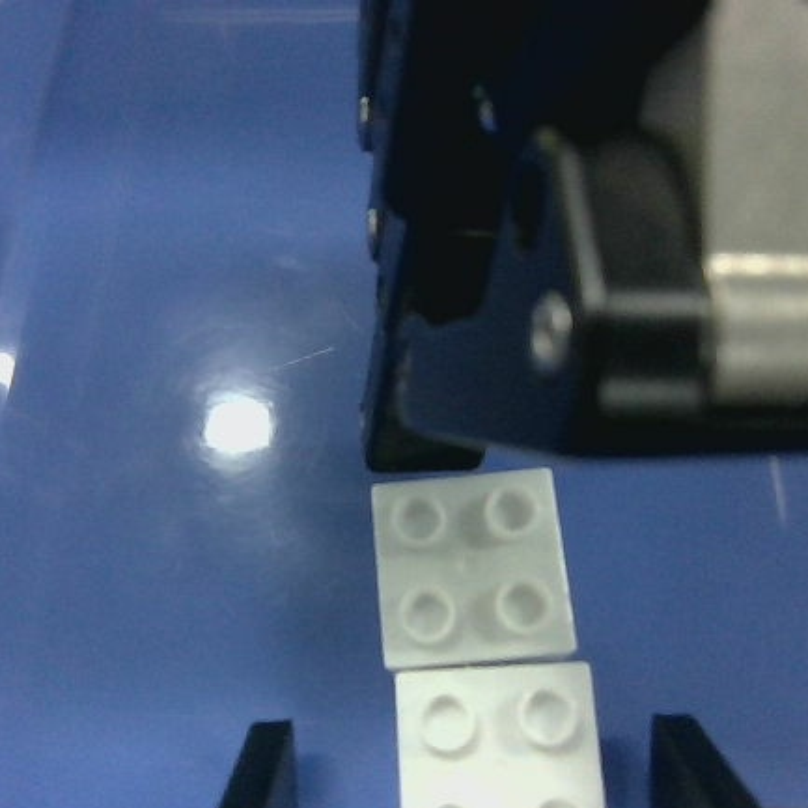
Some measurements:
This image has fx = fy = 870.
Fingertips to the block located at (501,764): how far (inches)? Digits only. 1.0
